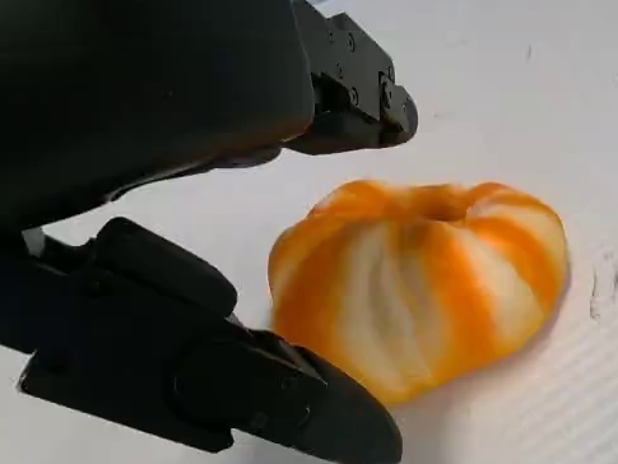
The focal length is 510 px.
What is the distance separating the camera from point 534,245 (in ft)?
0.529

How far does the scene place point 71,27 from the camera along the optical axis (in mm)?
58

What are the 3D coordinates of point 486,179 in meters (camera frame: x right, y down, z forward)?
(0.082, -0.024, 0.232)

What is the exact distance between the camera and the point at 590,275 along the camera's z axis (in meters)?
0.173

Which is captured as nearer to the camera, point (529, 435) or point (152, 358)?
point (152, 358)

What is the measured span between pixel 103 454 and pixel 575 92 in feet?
0.909

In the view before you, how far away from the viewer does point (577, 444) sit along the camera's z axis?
13.7 centimetres

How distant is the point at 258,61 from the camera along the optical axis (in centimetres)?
7.4

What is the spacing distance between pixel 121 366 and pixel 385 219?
110 mm

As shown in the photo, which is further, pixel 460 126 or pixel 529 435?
pixel 460 126

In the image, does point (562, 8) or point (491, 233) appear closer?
point (491, 233)

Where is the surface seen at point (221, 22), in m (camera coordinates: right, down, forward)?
(-0.012, -0.029, 0.070)

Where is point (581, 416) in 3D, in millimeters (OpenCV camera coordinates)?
(80, 54, 141)

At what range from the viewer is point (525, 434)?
0.144 m

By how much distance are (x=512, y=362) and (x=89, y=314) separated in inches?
5.30

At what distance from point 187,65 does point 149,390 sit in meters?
0.053

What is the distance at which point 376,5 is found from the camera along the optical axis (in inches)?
17.57

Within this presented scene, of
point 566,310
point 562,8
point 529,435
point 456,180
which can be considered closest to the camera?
point 529,435

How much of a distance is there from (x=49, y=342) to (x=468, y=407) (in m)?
0.128

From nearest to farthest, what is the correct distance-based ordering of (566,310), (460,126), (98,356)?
(98,356), (566,310), (460,126)

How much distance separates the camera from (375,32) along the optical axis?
40.9cm

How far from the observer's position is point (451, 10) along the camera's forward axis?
376mm

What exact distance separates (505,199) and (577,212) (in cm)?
4.0
